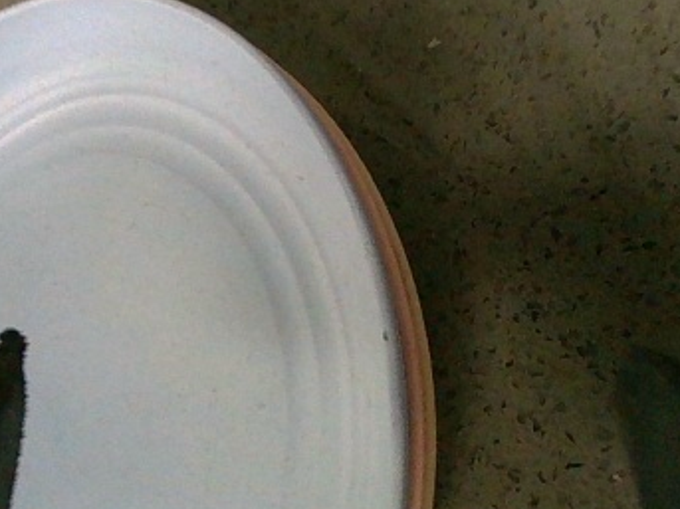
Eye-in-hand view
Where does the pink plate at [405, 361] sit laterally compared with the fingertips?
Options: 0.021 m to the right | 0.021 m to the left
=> 0.021 m to the right
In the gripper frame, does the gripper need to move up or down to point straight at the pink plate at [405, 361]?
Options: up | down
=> down
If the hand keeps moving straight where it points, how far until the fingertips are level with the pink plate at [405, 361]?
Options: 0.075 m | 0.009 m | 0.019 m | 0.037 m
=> 0.037 m
